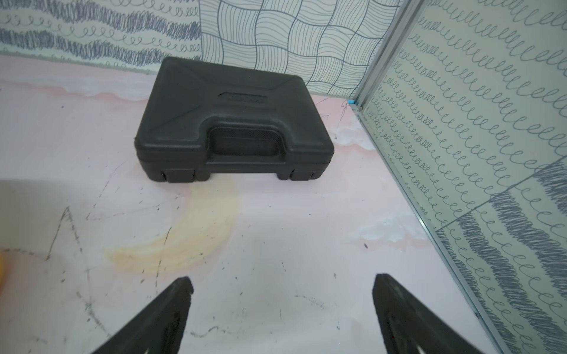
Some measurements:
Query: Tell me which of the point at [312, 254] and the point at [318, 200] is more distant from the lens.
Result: the point at [318, 200]
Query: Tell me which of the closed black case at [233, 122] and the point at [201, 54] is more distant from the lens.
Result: the point at [201, 54]
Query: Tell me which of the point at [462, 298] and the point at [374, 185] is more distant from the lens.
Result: the point at [374, 185]
